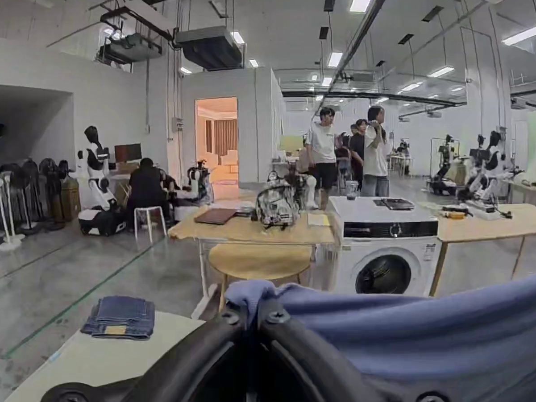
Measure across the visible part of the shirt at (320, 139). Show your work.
Real span: about 56.8 cm
Edges: (320, 124), (322, 162)
Apparent span = sqrt((322 - 320)^2 + (162 - 124)^2) = 38 px
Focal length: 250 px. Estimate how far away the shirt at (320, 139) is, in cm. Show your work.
Distance = focal length * real span / apparent span = 250 * 56.8 / 38 = 373.7 cm
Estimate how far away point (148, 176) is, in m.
3.289
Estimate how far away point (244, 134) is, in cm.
623.7
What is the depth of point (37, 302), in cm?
160.8
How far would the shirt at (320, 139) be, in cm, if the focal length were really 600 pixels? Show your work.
Distance = focal length * real span / apparent span = 600 * 56.8 / 38 = 896.8 cm
